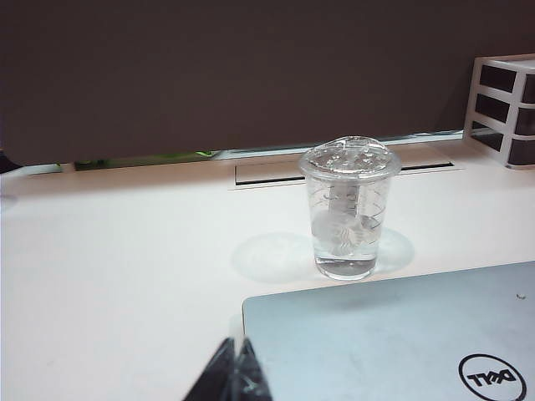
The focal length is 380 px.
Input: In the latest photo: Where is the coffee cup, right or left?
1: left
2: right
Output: 2
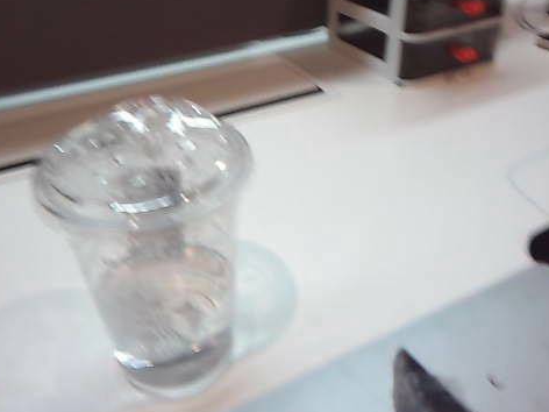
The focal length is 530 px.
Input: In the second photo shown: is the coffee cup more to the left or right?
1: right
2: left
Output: 2
